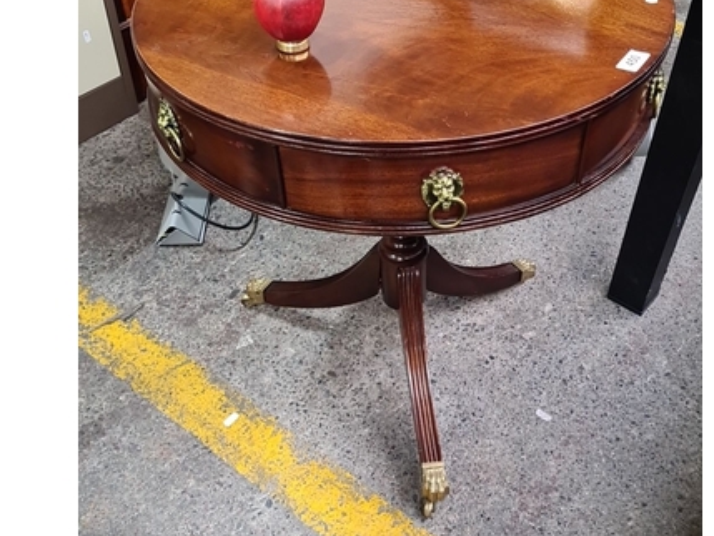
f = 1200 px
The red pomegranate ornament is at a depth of 1.30 metres.
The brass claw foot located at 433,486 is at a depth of 1.56 metres.
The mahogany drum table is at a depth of 1.30 metres.
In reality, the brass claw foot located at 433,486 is 0.03 metres wide.
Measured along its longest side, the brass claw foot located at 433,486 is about 0.07 metres.
